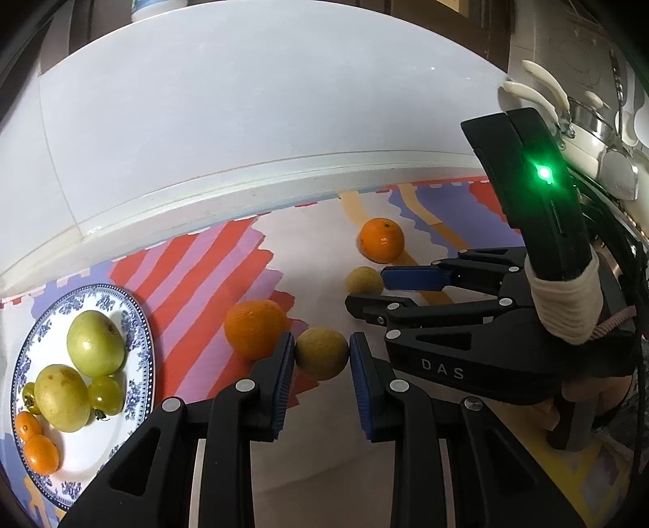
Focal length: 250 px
The small yellow-green fruit at (x=321, y=352) has a depth from the camera of 10.8 centimetres.
Of the patterned mat at (x=195, y=284) and the orange at (x=254, y=328), the one farther from the camera is the patterned mat.
The camera is separated from the spot at (x=150, y=288) by 19.0 centimetres.
From the viewpoint of this photo, the spot at (x=289, y=109) is 20.5 centimetres away.
